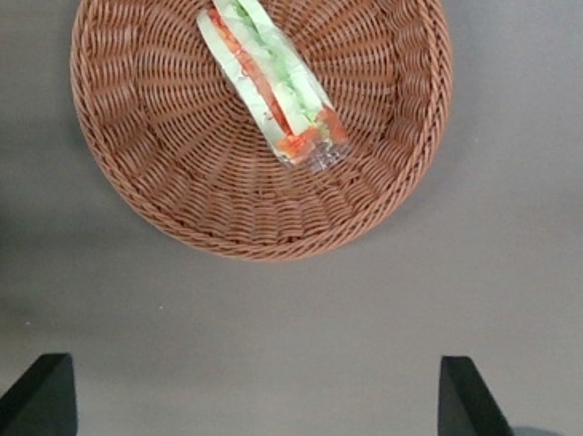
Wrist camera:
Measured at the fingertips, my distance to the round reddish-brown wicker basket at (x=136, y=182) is 37.1 cm.
